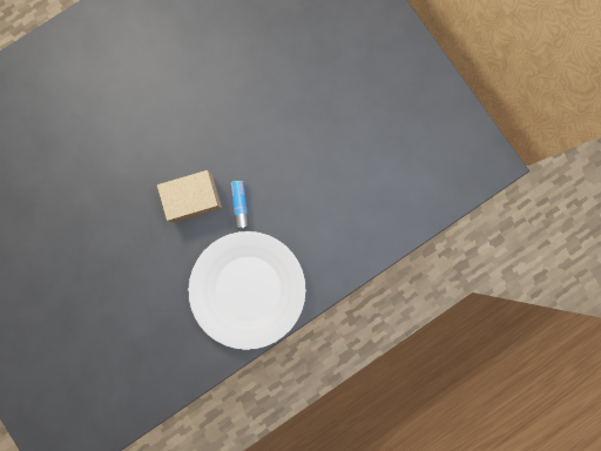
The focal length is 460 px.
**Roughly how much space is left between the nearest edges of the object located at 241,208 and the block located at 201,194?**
18mm.

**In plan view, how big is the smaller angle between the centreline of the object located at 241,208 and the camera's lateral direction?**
83 degrees.

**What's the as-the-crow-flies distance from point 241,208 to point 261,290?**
118mm.

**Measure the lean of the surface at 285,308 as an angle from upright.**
66 degrees.

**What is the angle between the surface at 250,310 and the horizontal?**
0 degrees.

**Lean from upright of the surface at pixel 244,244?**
68 degrees.

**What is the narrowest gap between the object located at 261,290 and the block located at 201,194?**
40mm.

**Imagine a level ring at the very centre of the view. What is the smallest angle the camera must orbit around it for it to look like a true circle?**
4 degrees.

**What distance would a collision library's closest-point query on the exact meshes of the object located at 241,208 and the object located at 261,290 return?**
6mm.

